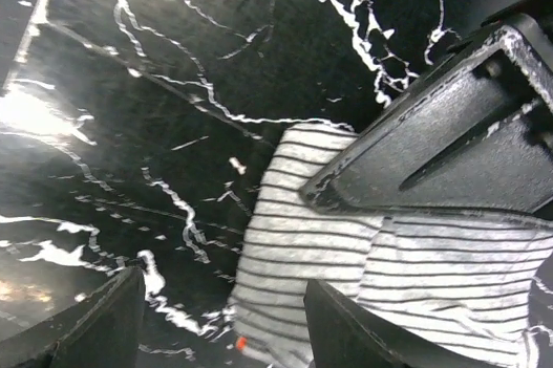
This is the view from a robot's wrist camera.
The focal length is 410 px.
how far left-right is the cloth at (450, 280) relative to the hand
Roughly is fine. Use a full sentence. The lateral shift required before the jaws line up with the cloth at (450, 280) is 0.11m right.
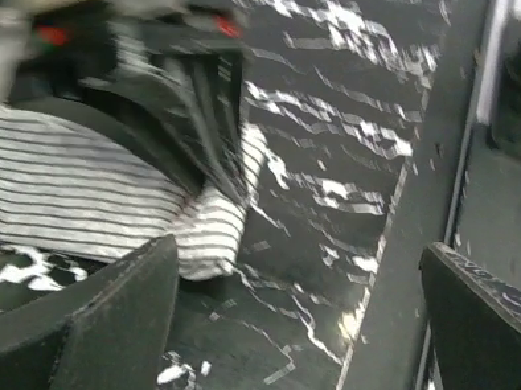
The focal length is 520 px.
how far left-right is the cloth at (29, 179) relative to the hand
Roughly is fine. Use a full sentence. The lateral shift required before the jaws line up with the cloth at (29, 179) is 0.16m left.
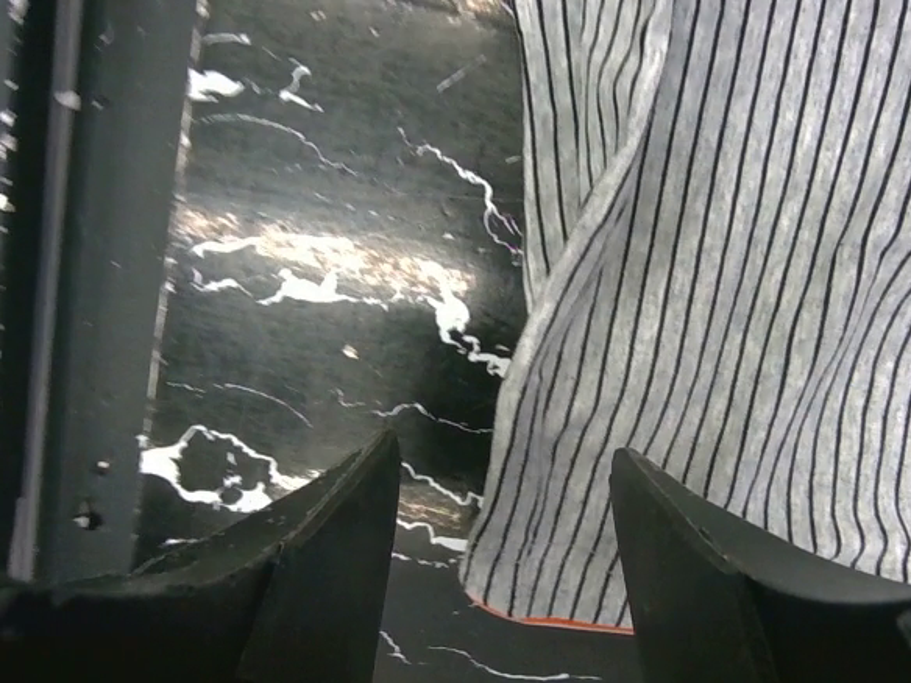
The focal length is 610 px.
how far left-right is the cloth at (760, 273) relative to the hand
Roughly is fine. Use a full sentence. The lateral shift required before the jaws line up with the cloth at (760, 273) is 0.07m right.
